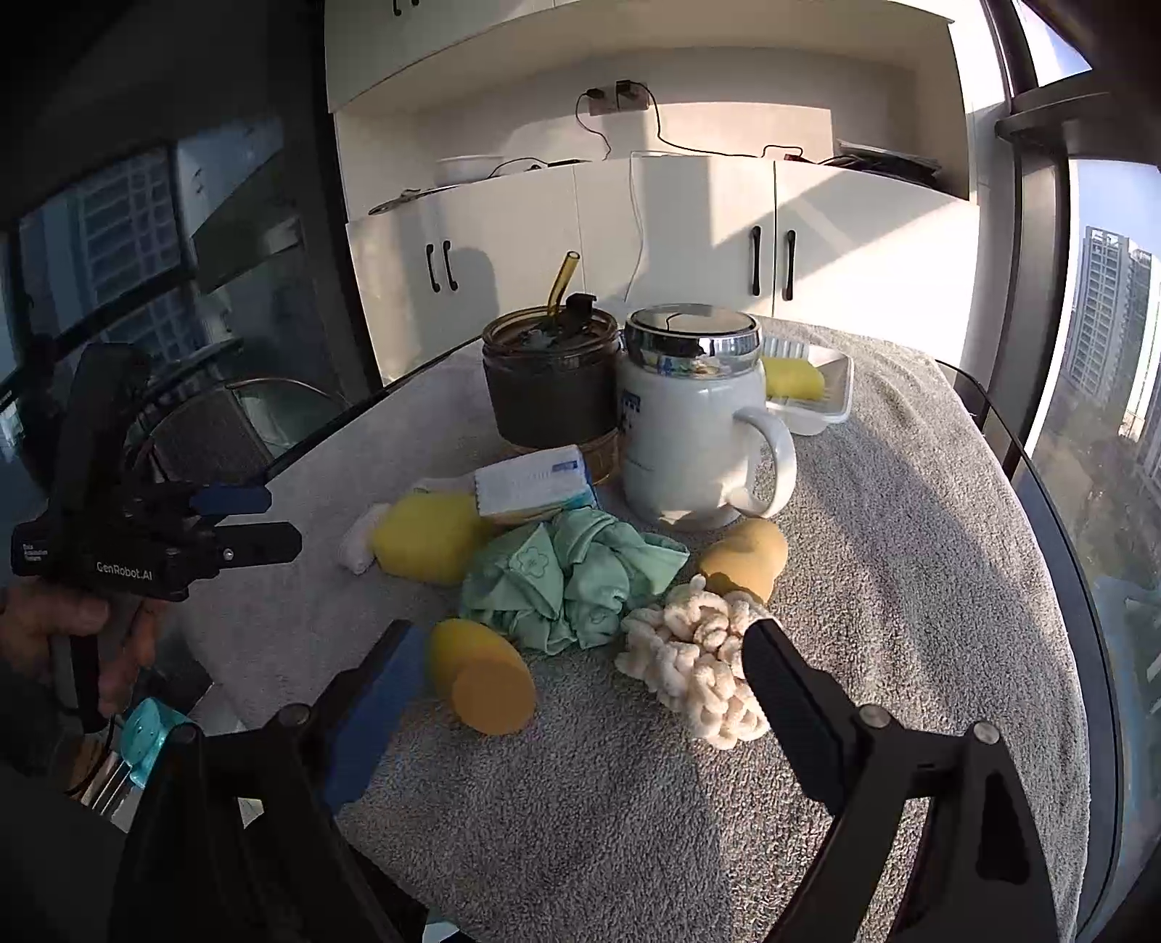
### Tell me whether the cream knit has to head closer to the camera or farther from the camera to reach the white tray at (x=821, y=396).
farther

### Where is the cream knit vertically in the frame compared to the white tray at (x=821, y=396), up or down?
down

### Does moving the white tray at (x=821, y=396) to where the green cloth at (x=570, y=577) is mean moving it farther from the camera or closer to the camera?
closer

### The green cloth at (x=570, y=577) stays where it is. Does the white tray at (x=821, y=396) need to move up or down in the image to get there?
down

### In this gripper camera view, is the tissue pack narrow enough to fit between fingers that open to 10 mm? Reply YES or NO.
NO.

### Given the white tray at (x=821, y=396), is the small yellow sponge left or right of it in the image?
left

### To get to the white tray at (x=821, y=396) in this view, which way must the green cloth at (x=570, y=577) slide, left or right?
right

